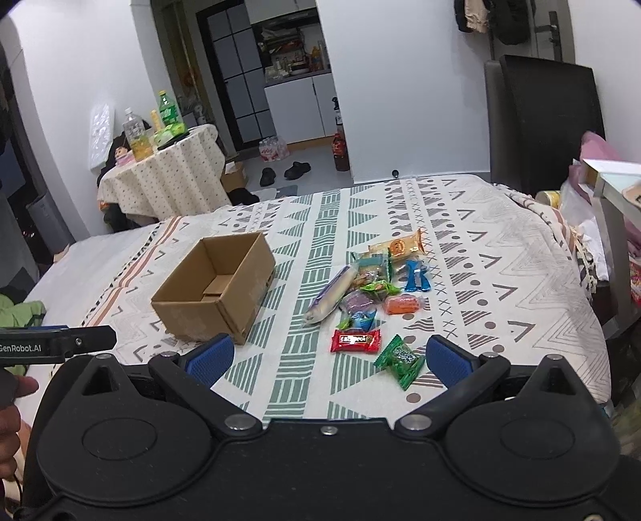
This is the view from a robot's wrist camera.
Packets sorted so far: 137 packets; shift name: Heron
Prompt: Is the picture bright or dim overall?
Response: Bright and evenly lit

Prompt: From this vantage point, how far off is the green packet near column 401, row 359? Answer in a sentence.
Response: In this image, the depth of the green packet near column 401, row 359 is roughly 13.8 inches.

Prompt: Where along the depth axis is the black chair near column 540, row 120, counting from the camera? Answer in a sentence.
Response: From where the picture was taken, the black chair near column 540, row 120 is about 22.9 inches away.

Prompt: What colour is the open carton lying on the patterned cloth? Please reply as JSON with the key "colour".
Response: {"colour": "brown"}

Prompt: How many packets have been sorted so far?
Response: 137 packets

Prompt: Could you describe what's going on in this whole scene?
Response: A black gripper reaches over a bed or similar surface covered with a patterned cloth, where an open cardboard box sits beside a pile of colourful snack packets. Behind it are a small round table with bottles on it, a black chair and a doorway leading to another room with white cabinets.

